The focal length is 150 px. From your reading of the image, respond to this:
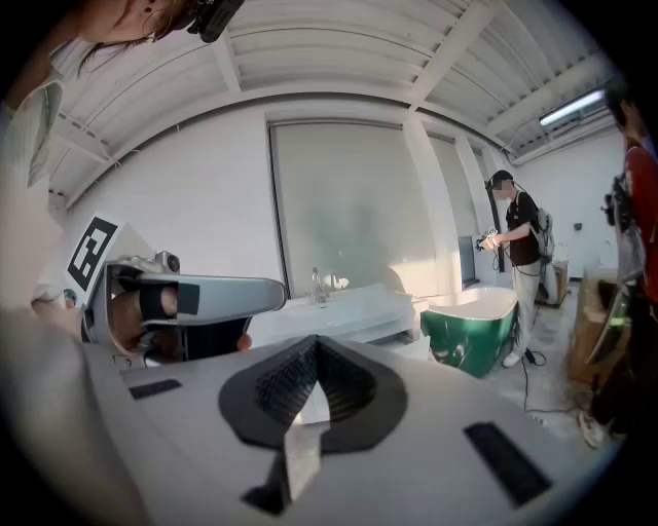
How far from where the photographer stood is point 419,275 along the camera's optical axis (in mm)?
1339

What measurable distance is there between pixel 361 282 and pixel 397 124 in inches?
71.38

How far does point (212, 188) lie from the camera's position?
921 mm

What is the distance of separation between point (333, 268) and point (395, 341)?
0.682 metres

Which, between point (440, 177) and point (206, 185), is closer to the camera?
point (206, 185)

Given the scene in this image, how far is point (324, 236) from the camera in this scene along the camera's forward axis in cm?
120.9

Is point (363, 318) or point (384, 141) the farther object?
point (384, 141)

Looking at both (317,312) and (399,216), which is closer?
(317,312)

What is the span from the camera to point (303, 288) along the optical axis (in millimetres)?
1182

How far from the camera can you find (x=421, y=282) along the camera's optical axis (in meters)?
1.340

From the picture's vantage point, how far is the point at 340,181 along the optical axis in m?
1.234

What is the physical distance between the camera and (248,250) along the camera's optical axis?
0.970 meters

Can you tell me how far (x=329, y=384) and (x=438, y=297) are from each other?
1.540 m

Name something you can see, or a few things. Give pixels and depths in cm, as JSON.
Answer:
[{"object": "sink", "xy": [340, 306], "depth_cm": 92.4}]

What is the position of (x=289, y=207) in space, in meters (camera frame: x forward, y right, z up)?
(1.171, -0.286, 0.440)

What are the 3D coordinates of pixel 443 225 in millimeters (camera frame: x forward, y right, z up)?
(1244, 1126, 352)

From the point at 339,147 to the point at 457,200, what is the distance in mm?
1493

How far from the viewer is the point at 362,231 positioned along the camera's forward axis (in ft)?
4.120
